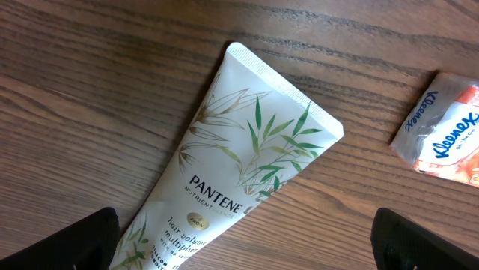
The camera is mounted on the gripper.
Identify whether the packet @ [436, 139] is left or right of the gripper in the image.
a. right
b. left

a

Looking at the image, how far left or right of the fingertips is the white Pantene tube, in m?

Right: 0.011 meters

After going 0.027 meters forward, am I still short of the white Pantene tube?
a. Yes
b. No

a

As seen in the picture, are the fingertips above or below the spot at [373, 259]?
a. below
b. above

b

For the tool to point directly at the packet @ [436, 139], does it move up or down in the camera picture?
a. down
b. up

b

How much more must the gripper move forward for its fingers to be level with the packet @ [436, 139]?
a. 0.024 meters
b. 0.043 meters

b

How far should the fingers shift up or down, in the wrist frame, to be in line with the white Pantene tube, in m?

Up: 0.018 meters

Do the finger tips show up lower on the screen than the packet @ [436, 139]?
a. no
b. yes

b

